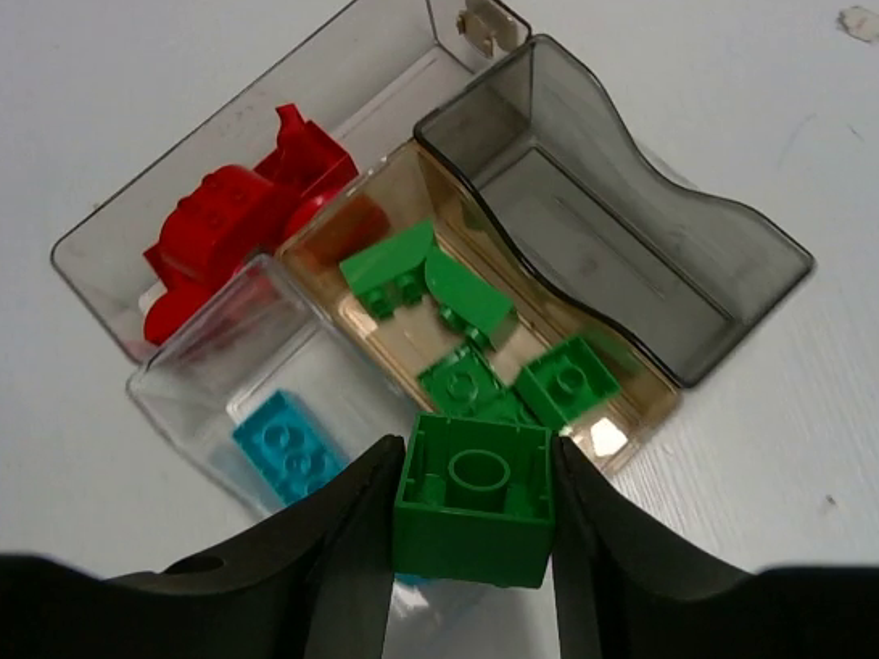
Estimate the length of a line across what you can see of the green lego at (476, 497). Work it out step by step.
True size ≈ 3.3 cm
Opposite edges: (467, 578), (485, 423)
Apparent size = √((485 − 467)² + (578 − 423)²) = 156 px
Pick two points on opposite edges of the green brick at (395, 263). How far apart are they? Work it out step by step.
True size ≈ 3.2 cm
Opposite edges: (383, 241), (415, 301)
Apparent size = √((415 − 383)² + (301 − 241)²) = 68 px
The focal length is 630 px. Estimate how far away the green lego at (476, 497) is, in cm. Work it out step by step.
Depth = focal length × true size / apparent size = 630 × 3.3 / 156 = 13.3 cm
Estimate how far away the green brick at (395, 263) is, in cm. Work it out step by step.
Depth = focal length × true size / apparent size = 630 × 3.2 / 68 = 29.6 cm
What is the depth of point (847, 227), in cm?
31.9
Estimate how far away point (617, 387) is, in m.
0.268
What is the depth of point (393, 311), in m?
0.314
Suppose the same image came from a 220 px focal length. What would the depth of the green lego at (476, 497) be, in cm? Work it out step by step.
Depth = focal length × true size / apparent size = 220 × 3.3 / 156 = 4.7 cm
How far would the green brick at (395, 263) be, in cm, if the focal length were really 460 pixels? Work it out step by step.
Depth = focal length × true size / apparent size = 460 × 3.2 / 68 = 21.6 cm
